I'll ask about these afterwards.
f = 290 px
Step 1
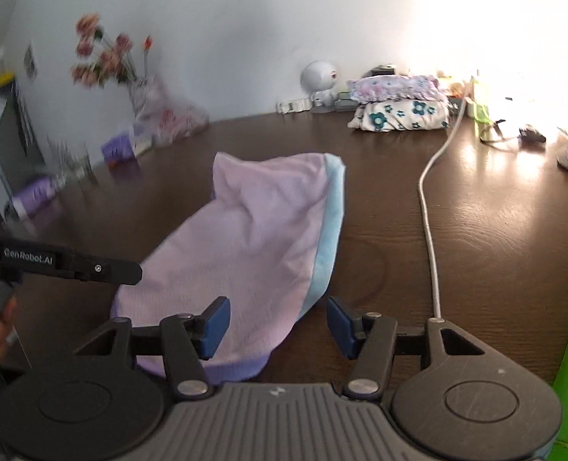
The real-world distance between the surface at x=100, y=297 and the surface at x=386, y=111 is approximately forty-seven centimetres.
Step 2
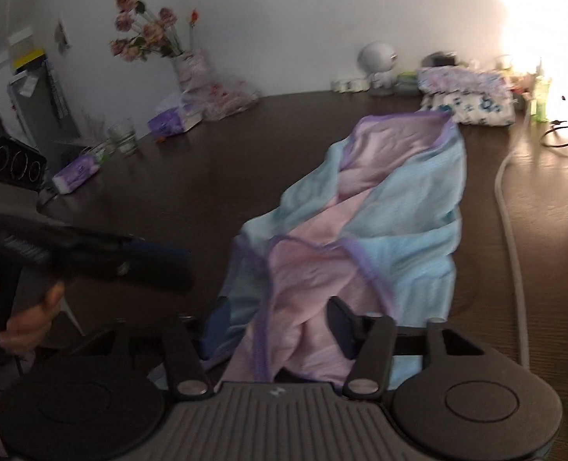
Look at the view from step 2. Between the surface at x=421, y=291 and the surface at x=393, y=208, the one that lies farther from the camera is the surface at x=393, y=208.
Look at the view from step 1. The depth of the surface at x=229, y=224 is twenty-six centimetres.
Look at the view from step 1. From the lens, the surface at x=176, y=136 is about eighty centimetres away.
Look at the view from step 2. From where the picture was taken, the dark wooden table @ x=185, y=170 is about fifty-four centimetres away.
